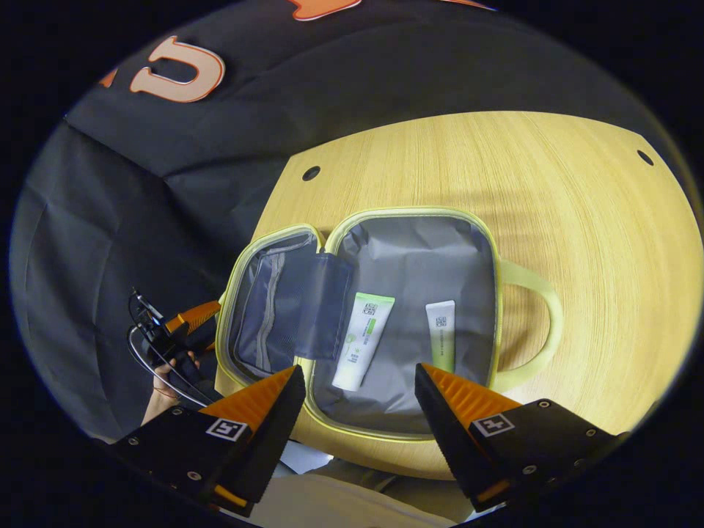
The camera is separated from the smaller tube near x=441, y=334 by 25.1cm.
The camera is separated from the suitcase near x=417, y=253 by 32.6cm.
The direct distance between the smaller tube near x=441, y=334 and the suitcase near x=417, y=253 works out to 13.4cm.
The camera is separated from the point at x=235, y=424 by 6.6cm.
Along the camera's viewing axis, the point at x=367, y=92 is 37.7cm out.
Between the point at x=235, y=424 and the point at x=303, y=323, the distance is 22.2cm.
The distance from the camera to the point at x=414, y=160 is 42.0cm.
